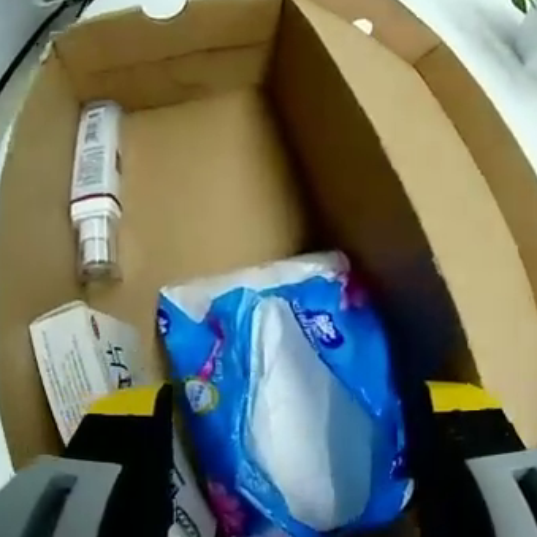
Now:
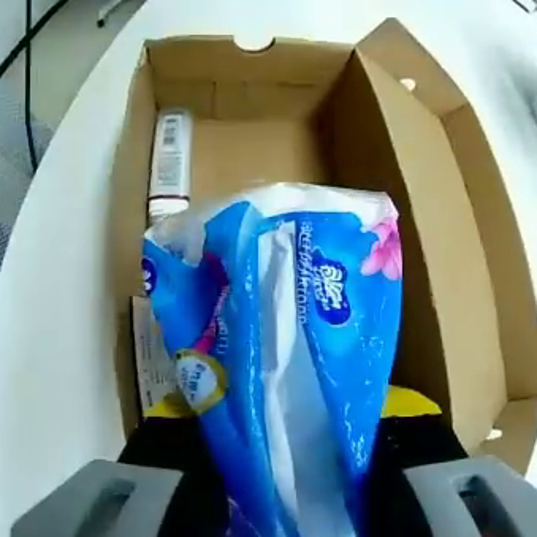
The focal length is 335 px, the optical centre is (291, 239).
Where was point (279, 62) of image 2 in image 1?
[200, 25]
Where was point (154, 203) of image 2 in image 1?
[76, 206]
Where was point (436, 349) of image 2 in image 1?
[455, 339]
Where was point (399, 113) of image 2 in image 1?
[353, 47]
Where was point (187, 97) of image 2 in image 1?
[110, 87]
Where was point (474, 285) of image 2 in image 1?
[493, 244]
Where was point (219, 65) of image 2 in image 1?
[134, 43]
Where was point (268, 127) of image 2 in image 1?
[210, 105]
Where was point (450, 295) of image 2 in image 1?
[463, 258]
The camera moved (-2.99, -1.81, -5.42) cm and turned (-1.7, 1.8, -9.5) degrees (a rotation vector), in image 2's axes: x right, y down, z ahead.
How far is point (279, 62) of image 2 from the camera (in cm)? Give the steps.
Match in image 1: (200, 25)
Lens distortion: too large to triangulate
Depth ≈ 22.0 cm
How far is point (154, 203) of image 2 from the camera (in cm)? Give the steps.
Match in image 1: (76, 206)
Lens distortion: too large to triangulate
Depth ≈ 20.8 cm
